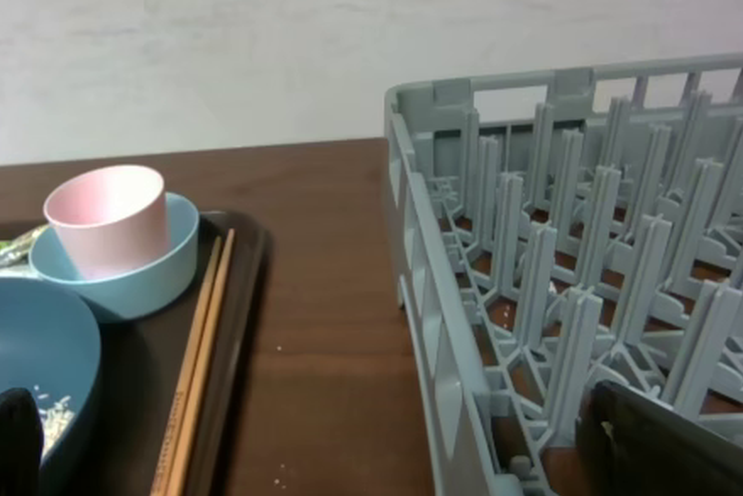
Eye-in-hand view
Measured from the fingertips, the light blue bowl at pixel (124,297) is 29.0 cm away.
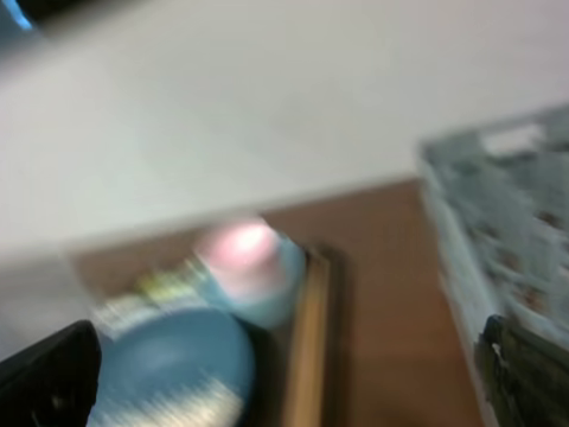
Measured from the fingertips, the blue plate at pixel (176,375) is 31.8 cm away.
